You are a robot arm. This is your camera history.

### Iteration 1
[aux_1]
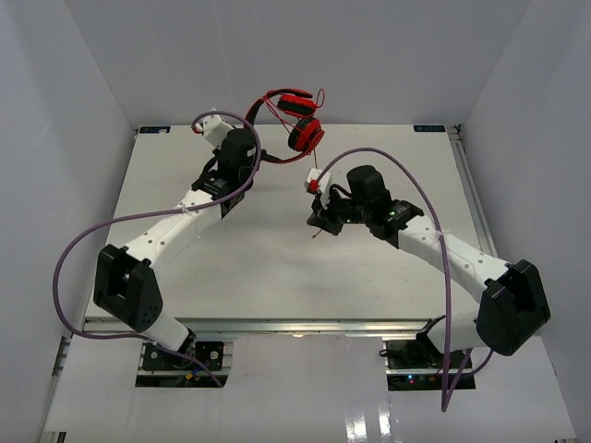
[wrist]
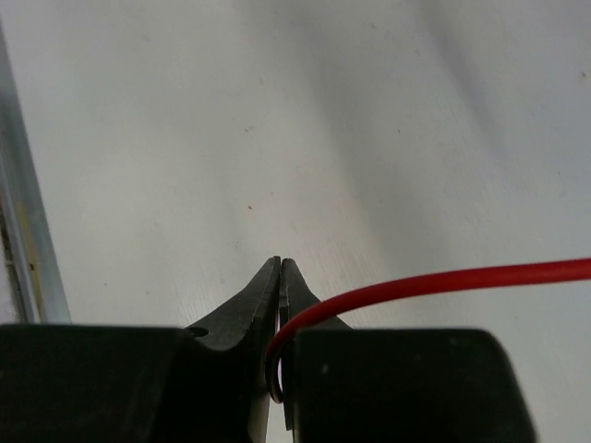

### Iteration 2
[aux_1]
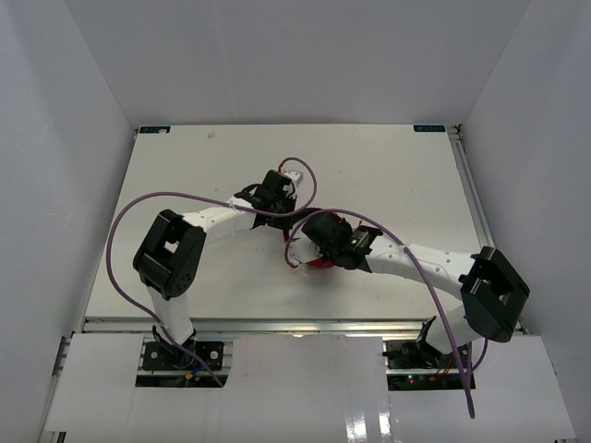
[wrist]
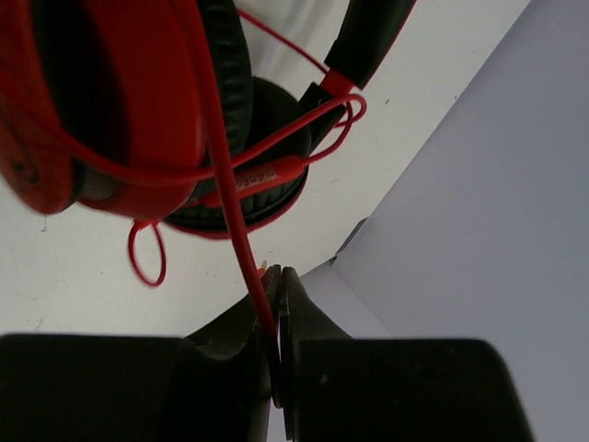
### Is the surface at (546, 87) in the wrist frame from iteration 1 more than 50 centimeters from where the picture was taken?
no

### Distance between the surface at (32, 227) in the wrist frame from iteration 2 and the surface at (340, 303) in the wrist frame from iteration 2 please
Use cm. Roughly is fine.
65

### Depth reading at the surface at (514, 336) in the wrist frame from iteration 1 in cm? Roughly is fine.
31

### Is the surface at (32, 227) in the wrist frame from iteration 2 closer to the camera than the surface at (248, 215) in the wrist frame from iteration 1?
yes

